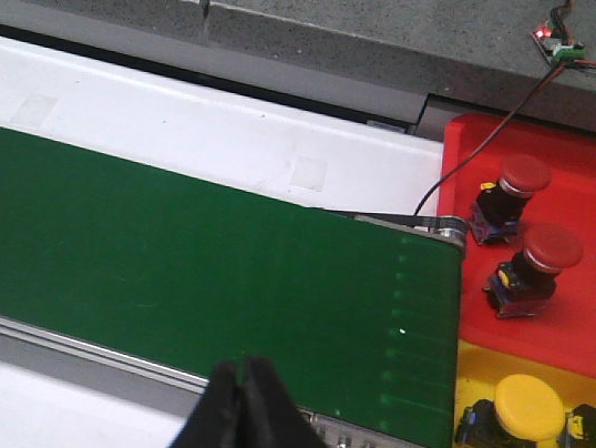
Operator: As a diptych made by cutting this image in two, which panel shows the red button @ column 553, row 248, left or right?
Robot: right
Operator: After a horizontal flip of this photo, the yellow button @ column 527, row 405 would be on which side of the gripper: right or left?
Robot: left
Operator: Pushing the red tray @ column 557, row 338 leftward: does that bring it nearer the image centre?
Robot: yes
